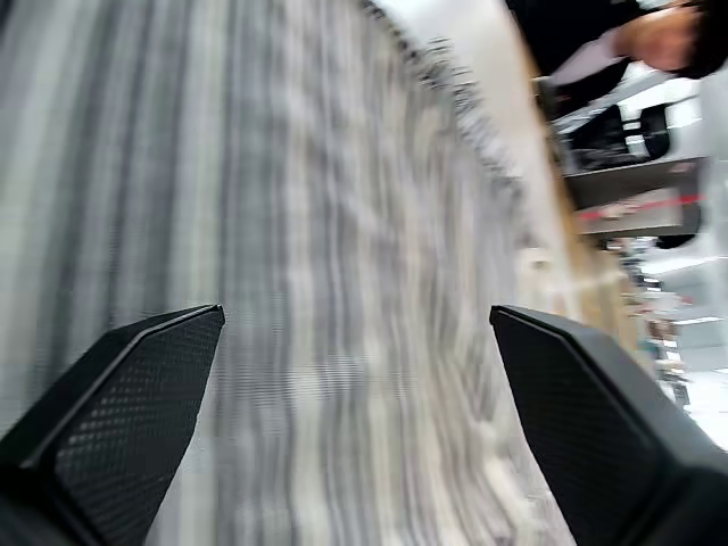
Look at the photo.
**Which is closer to where the photo was taken from, the spot at x=355, y=151 or the spot at x=100, y=320?**
the spot at x=100, y=320

**Given the spot at x=576, y=333 and the spot at x=317, y=462, return the one farther from the camera.**
the spot at x=317, y=462

**Which of these two is further from the camera: the spot at x=402, y=367, the spot at x=299, y=436?**
the spot at x=402, y=367

